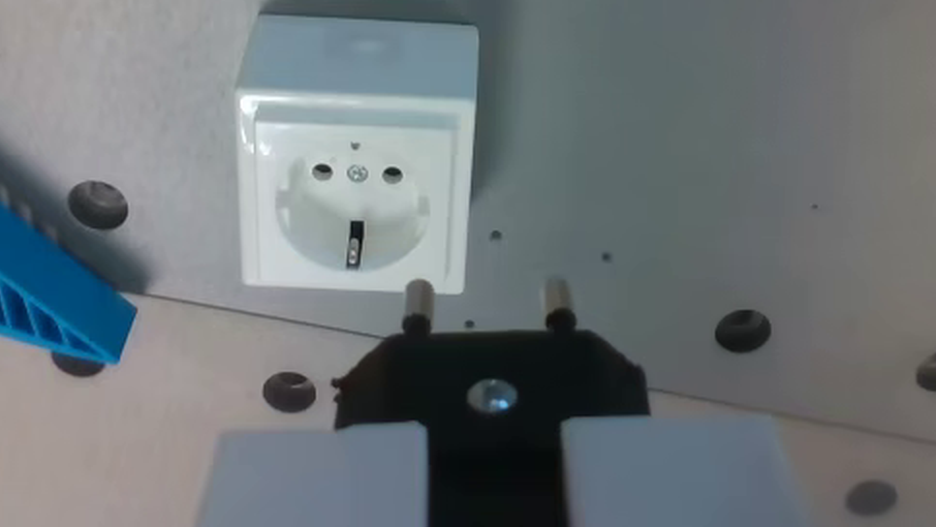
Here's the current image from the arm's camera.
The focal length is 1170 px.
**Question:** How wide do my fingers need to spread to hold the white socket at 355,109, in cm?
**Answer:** That'd be about 5.5 cm.

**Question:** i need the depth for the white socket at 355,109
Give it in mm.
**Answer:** Depth: 272 mm.

